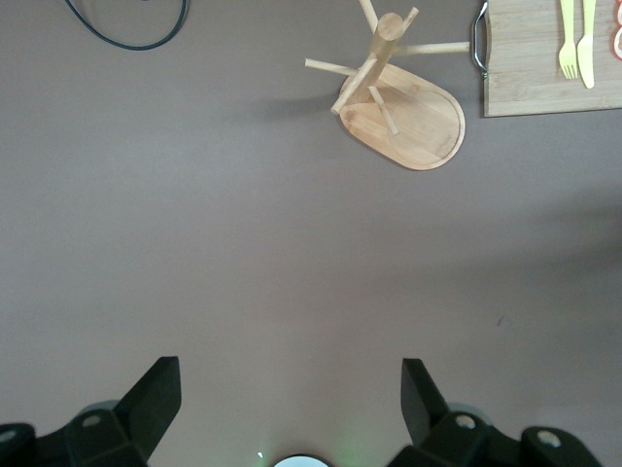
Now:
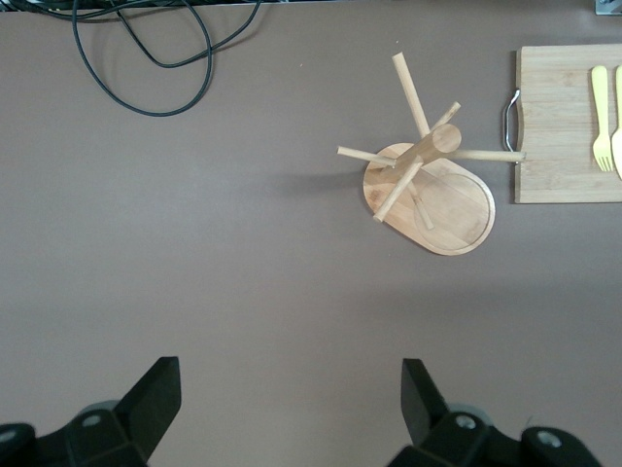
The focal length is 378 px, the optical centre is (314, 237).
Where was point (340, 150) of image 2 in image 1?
[307, 62]
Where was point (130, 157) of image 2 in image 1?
[117, 91]
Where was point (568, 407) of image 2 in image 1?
[535, 307]
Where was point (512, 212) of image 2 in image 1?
[482, 126]
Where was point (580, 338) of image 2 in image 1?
[547, 243]
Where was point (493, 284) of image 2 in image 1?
[465, 196]
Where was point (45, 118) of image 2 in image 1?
[32, 56]
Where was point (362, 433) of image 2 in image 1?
[348, 339]
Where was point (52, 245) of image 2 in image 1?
[53, 180]
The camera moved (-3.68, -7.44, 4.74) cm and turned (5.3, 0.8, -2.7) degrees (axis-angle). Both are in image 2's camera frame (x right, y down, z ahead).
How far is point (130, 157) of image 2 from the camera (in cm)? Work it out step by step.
In image 1: (117, 91)
Lens distortion: small
Corrected for the turn = (117, 91) rotated by (-5.3, -0.8, 2.7) degrees = (123, 120)
Shift in y = 120 - 157 = -37 px
Pixels from centre = 120 - 237 = -117 px
Depth = (focal length * move down - pixels from centre * move ahead) / shift = (378 * (-7.44) - (-117) * 4.74) / (-37) = (-2812.32 - (-554.58)) / (-37) = -2257.74 / (-37) = 61.0 cm
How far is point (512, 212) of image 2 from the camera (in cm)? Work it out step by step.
In image 1: (482, 126)
Lens distortion: small
Corrected for the turn = (482, 126) rotated by (-5.3, -0.8, 2.7) degrees = (476, 171)
Shift in y = 171 - 212 = -41 px
Pixels from centre = 171 - 237 = -66 px
Depth = (focal length * move down - pixels from centre * move ahead) / shift = (378 * (-7.44) - (-66) * 4.74) / (-41) = (-2812.32 - (-312.84)) / (-41) = -2499.48 / (-41) = 61.0 cm
